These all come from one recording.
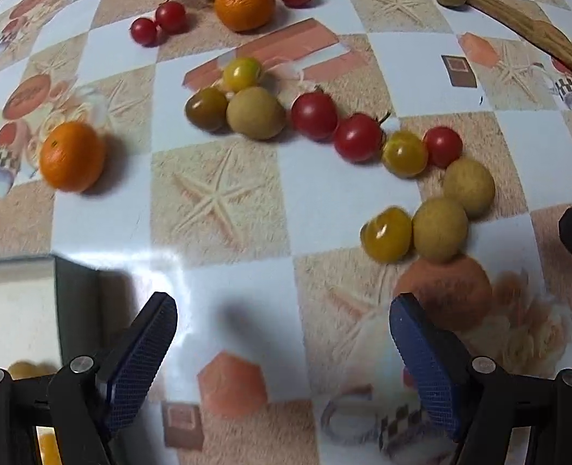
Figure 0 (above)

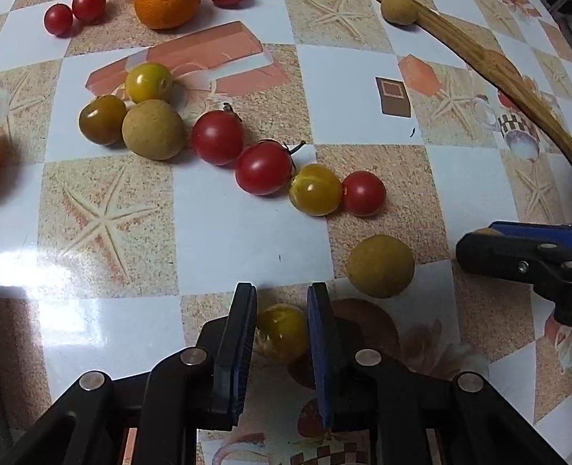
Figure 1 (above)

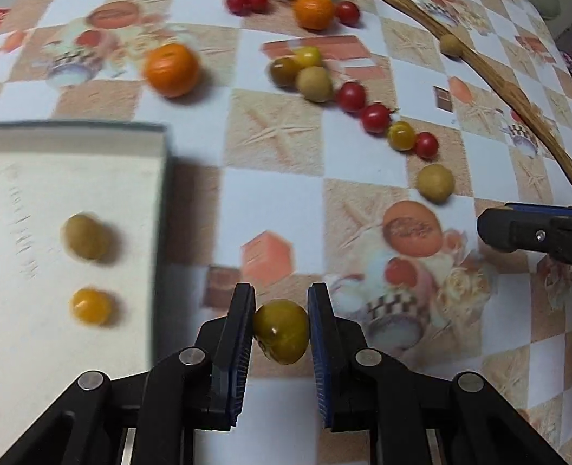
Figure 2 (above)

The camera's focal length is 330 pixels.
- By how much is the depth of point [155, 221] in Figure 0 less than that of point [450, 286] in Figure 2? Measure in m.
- 0.066 m
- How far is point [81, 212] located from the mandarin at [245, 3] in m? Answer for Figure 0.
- 0.150 m
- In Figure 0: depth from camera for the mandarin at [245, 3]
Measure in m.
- 0.158 m
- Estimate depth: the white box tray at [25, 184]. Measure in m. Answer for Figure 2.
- 0.170 m
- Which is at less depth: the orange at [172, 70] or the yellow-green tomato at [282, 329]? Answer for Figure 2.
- The yellow-green tomato
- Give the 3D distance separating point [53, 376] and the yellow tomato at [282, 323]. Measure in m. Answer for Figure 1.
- 0.104 m
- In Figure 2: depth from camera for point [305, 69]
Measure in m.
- 0.215 m
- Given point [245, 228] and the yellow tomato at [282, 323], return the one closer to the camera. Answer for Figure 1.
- The yellow tomato at [282, 323]
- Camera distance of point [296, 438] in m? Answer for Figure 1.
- 0.127 m
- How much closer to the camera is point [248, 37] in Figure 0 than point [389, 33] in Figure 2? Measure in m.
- 0.093 m
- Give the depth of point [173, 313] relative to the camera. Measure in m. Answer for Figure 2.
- 0.180 m
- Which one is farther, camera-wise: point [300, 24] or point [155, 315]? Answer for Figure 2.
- Point [300, 24]
